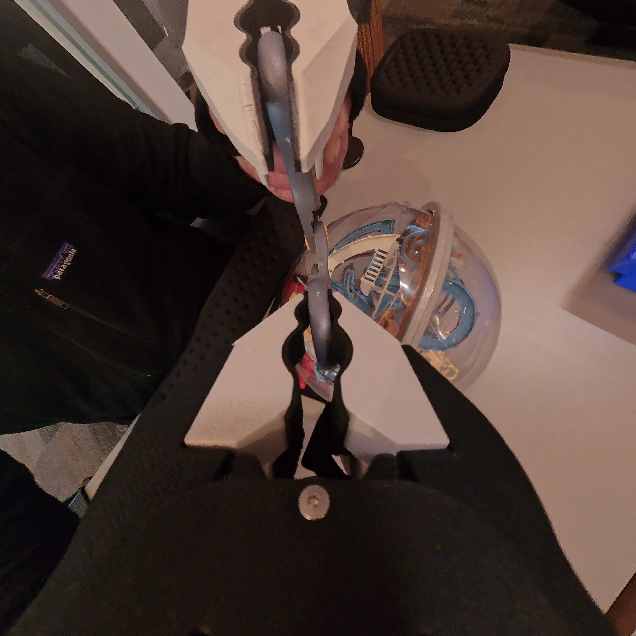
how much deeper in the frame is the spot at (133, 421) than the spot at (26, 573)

~22.2 centimeters.

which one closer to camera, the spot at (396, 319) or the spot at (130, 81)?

The spot at (396, 319).

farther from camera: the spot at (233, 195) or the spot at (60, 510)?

The spot at (233, 195).

